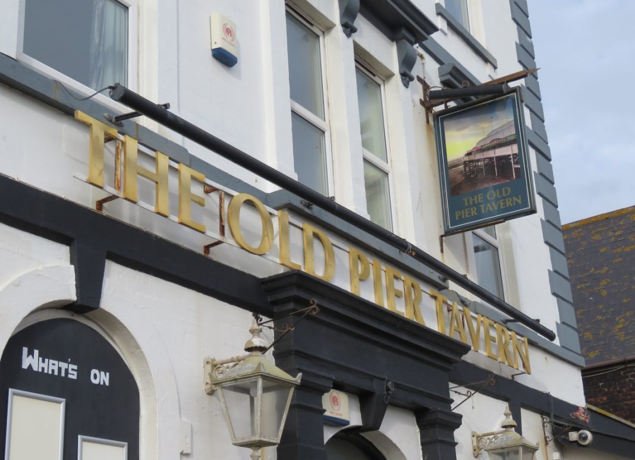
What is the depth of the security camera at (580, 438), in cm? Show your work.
Edge pixels: (568, 437), (593, 437)
Real size ≈ 28.4 cm
Size in pixels = 593 − 568 = 25 px
Focal length ≈ 1020 px
Distance from the camera = focal length × real size / size in pixels = 1020 × 28.4 / 25 = 1158.7 cm
